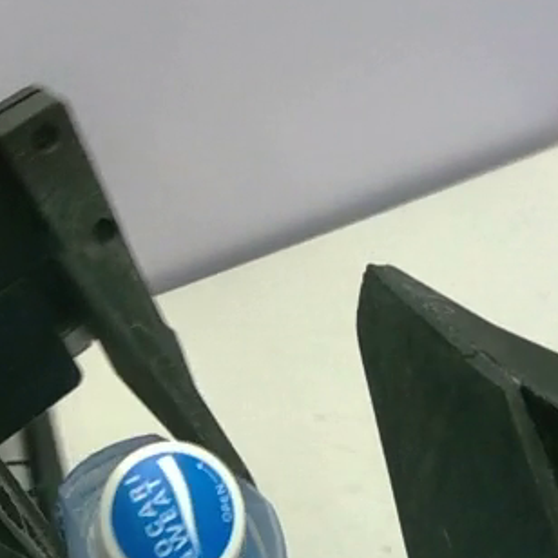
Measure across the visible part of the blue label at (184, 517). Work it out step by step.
Real span ≈ 2.5 cm
Endpoints: (111, 517), (234, 517)
Span in pixels = 234 − 111 = 123 px
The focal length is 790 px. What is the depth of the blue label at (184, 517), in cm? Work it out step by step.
Distance from the camera = focal length × real span / span in pixels = 790 × 2.5 / 123 = 16.1 cm
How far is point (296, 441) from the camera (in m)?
0.727
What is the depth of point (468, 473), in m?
0.096
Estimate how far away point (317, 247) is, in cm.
91.6
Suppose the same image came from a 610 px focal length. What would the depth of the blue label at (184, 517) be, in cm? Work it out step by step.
Distance from the camera = focal length × real span / span in pixels = 610 × 2.5 / 123 = 12.4 cm
